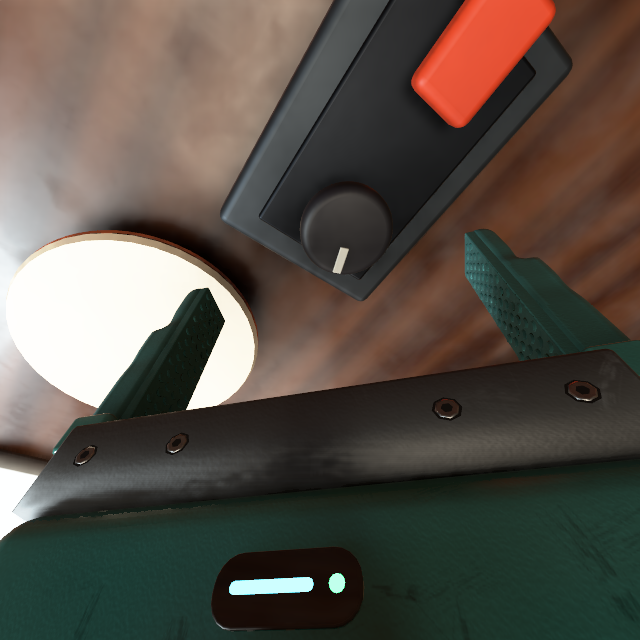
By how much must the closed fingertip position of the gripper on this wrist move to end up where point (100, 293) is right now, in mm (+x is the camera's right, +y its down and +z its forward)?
(-129, 2, 40)

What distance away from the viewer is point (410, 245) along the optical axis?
193mm

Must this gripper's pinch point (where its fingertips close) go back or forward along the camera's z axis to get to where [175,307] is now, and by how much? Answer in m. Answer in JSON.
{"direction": "forward", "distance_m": 0.050}

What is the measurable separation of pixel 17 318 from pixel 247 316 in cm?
12.9

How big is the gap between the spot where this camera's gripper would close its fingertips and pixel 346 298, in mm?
95

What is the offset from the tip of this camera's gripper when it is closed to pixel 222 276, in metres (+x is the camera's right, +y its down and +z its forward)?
(-0.063, -0.008, 0.050)

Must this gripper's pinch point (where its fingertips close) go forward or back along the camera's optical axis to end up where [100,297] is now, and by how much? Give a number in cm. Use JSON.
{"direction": "forward", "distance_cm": 4.2}

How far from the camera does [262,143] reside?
0.517ft

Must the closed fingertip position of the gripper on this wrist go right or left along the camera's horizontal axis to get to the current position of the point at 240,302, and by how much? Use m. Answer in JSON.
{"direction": "left", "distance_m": 0.054}

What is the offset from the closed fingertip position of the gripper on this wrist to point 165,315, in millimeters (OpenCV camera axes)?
(-98, 15, 53)

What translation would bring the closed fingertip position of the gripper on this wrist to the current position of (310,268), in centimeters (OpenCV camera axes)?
(-1.1, -1.2, 4.5)

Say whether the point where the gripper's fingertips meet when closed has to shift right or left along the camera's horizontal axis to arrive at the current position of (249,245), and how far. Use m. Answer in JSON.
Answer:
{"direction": "left", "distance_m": 0.050}

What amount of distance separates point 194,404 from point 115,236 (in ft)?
0.427

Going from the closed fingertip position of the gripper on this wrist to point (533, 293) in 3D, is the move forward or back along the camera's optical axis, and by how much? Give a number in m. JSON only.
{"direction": "back", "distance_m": 0.056}

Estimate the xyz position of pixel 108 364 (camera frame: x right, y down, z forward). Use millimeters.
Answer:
(-137, 29, 222)

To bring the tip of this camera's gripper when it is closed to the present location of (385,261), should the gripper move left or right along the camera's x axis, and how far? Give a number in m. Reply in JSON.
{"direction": "right", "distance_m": 0.032}

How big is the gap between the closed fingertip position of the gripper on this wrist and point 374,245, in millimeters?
25

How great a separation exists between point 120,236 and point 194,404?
0.130 meters

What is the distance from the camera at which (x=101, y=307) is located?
0.647ft

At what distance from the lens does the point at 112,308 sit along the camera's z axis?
19.8 cm
